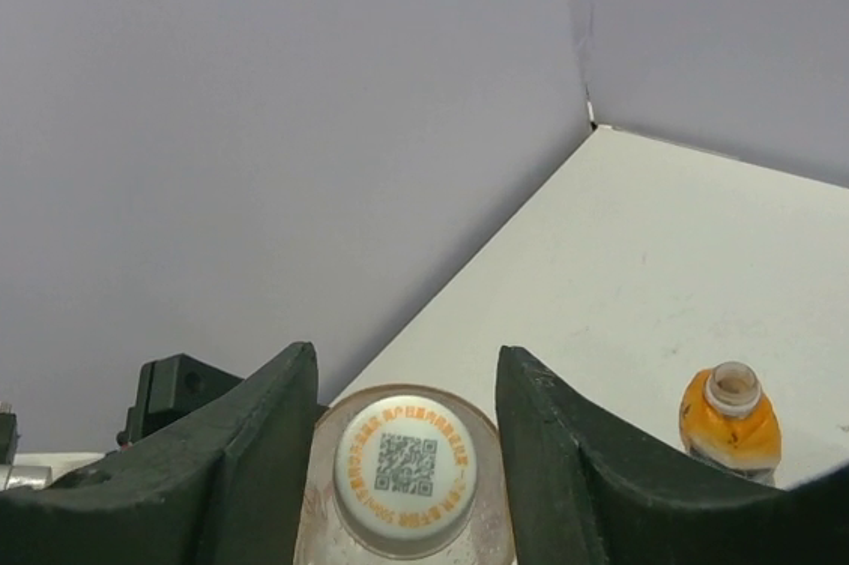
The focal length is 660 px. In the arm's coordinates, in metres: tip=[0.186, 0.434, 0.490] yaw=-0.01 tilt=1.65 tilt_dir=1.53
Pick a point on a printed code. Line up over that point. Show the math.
Printed code: at (406, 453)
Where the gripper would land: below the image
Error right in the image ≈ 0.000 m
Error up in the image ≈ -0.025 m (as if seen from straight overhead; perspective puts the point's pixel above the landing spot)
Image right, in the arm's axes = (cos(yaw), sin(yaw)) = (cos(-0.01), sin(-0.01)) = (1.000, -0.010)
Image up, in the arm's axes = (-sin(yaw), cos(yaw)) = (0.010, 1.000)
Move = error right · image right + error up · image up = 0.000 · (1.000, -0.010) + (-0.025) · (0.010, 1.000) = (0.000, -0.025) m
Target = tip + move = (0.186, 0.434) + (0.000, -0.025) = (0.186, 0.409) m
Distance to move = √(0.000² + (-0.025)²) = 0.025 m
Already lined up (within 0.02 m)? 0.025 ≥ 0.02, so no
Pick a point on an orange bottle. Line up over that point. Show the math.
Orange bottle: at (729, 430)
Where the gripper would land: below the image
Error right in the image ≈ 0.106 m
Error up in the image ≈ 0.124 m
Image right, in the arm's axes = (cos(yaw), sin(yaw)) = (cos(-0.01), sin(-0.01)) = (1.000, -0.010)
Image up, in the arm's axes = (-sin(yaw), cos(yaw)) = (0.010, 1.000)
Move = error right · image right + error up · image up = 0.106 · (1.000, -0.010) + 0.124 · (0.010, 1.000) = (0.107, 0.123) m
Target = tip + move = (0.186, 0.434) + (0.107, 0.123) = (0.293, 0.557) m
Distance to move = √(0.107² + 0.123²) = 0.163 m
Already lined up (within 0.02 m)? 0.163 ≥ 0.02, so no
